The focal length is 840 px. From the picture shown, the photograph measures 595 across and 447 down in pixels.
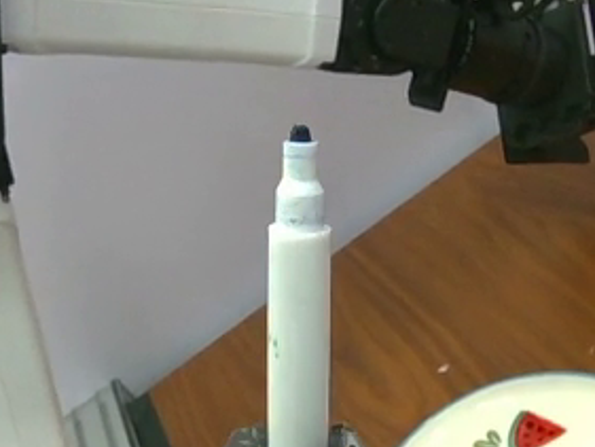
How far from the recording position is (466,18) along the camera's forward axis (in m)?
0.51

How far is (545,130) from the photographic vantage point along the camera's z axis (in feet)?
1.96

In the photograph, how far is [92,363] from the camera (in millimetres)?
798

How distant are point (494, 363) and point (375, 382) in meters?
0.10

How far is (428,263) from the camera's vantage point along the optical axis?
722 mm

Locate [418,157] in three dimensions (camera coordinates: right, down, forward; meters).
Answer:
(0.119, -0.063, 0.838)

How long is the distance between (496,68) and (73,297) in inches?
17.19

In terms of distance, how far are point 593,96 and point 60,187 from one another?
0.43m

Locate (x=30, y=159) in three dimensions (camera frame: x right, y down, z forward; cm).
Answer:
(-22.2, -5.1, 71.0)

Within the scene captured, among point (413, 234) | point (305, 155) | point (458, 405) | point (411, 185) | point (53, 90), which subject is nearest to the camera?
point (305, 155)

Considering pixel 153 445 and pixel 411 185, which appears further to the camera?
pixel 411 185

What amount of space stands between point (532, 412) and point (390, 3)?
26.5 centimetres

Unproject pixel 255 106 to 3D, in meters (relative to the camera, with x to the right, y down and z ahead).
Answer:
(-0.038, -0.101, 0.765)

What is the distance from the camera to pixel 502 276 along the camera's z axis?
0.66 m

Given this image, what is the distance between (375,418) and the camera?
0.61 metres

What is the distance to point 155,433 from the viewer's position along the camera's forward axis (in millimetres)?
737

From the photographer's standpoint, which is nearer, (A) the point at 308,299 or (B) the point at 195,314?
(A) the point at 308,299

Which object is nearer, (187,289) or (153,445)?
(153,445)

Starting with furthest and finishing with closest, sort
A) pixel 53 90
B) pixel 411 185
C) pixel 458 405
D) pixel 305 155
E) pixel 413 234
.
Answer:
pixel 411 185 > pixel 413 234 > pixel 53 90 > pixel 458 405 > pixel 305 155

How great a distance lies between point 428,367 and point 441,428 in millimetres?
81

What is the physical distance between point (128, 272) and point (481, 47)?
401mm

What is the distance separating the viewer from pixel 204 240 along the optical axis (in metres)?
0.79

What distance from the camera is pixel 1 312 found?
43.4 cm
